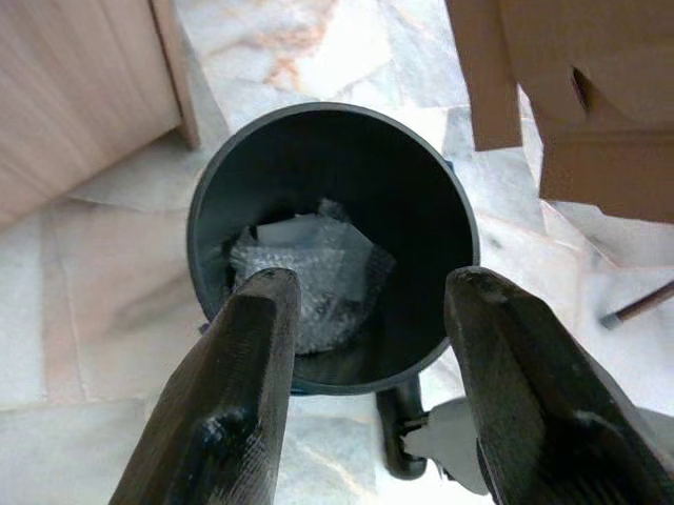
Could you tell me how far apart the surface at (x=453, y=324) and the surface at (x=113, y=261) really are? 630 mm
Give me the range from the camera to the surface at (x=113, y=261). 617 mm
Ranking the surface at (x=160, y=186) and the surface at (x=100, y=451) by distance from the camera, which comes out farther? the surface at (x=160, y=186)
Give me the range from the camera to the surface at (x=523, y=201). 772 mm
